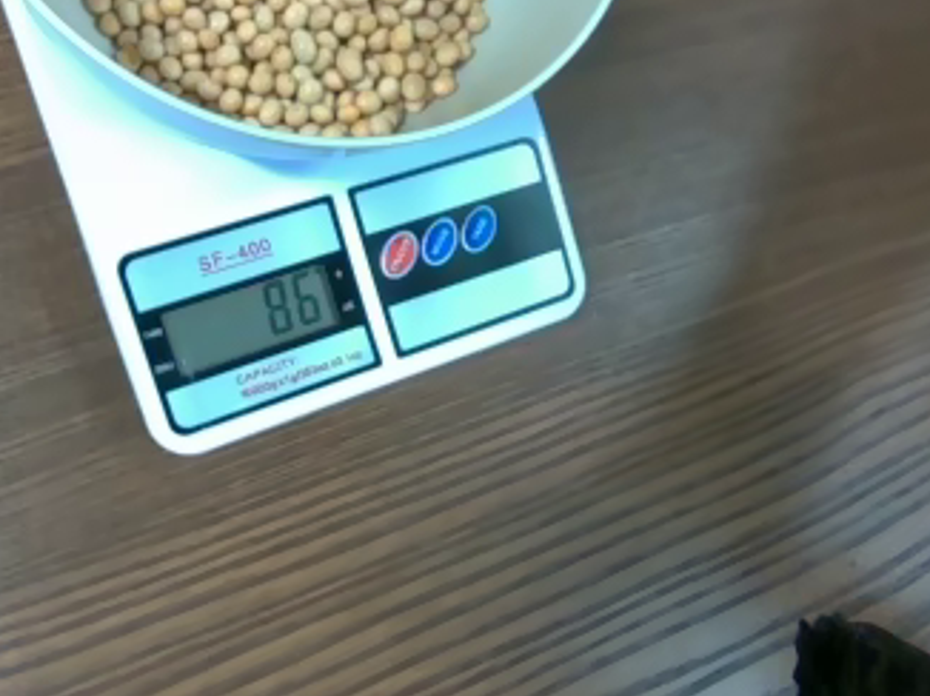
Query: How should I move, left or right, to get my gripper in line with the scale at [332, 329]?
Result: left
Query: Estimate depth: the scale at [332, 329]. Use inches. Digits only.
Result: 11.4
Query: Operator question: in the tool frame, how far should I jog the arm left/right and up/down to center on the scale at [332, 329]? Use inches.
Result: left 0.7, then down 2.1
